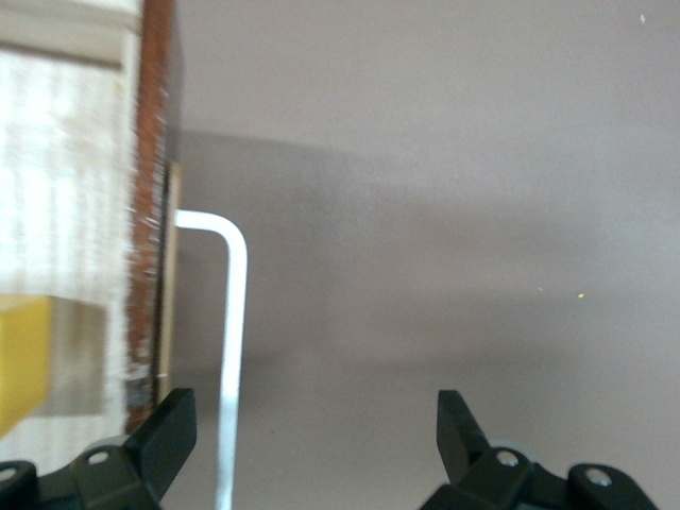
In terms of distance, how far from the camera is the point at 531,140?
377 millimetres

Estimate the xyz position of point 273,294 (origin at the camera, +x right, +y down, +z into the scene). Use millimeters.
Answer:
(-55, 28, 326)

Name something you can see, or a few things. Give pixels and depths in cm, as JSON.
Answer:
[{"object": "handle", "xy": [231, 318], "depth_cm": 31.9}, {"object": "yellow block", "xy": [22, 362], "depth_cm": 20.1}]

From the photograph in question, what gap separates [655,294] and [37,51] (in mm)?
543

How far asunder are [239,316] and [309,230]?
0.285 ft

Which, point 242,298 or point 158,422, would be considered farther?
point 242,298

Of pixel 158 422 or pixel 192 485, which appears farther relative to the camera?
pixel 192 485

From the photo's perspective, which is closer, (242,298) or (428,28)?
(242,298)

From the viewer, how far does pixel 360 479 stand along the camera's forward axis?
34.9cm

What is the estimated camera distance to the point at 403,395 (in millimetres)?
355

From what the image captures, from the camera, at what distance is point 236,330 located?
0.320 meters

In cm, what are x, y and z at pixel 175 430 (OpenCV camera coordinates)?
(-5.4, 5.5, 13.2)

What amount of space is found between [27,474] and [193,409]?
0.186ft

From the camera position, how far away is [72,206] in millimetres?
227

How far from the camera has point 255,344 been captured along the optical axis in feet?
1.061

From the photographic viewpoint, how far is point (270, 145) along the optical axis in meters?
0.321

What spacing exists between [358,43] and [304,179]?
12.1 cm

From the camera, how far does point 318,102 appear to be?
329mm
